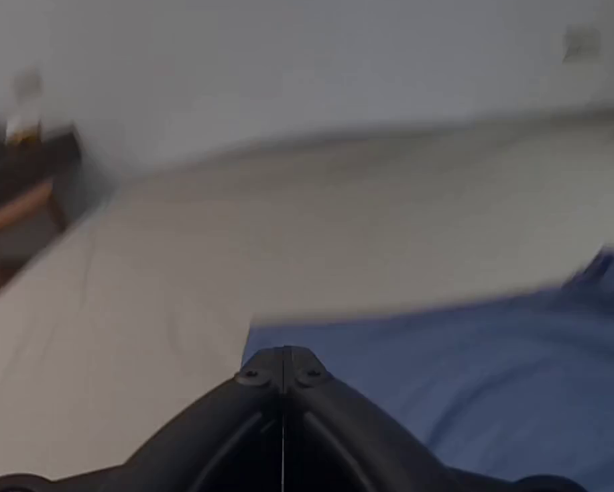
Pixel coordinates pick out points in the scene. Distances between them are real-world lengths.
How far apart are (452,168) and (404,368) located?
611 millimetres

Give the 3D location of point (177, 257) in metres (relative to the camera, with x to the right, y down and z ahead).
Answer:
(-0.260, 0.028, 0.740)

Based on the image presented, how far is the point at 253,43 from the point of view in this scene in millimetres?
1120

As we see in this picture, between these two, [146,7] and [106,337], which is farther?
[146,7]

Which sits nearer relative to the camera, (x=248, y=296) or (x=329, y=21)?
(x=248, y=296)

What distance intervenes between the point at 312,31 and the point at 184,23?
0.441m

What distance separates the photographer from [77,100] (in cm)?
123.3

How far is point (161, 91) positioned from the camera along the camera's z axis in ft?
3.979

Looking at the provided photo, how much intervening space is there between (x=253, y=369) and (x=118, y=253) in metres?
0.802

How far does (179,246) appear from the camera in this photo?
2.551 ft

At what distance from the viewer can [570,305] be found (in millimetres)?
437

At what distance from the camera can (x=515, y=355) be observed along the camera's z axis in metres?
0.402

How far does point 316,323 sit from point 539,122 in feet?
3.481

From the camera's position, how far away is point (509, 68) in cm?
110.8

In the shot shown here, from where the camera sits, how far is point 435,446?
33.5 cm

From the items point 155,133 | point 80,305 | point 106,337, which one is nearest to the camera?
point 106,337

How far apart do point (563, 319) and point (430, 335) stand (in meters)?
0.182

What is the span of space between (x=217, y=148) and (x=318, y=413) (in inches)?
52.60

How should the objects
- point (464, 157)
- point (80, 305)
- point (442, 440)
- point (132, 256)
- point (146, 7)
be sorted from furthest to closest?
point (146, 7), point (464, 157), point (132, 256), point (80, 305), point (442, 440)

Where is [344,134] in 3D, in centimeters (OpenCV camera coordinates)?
(13.1, -38.1, 126.9)

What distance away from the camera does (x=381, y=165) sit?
98.3cm

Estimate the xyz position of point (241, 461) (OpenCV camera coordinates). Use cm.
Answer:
(-1.4, 5.0, 7.8)
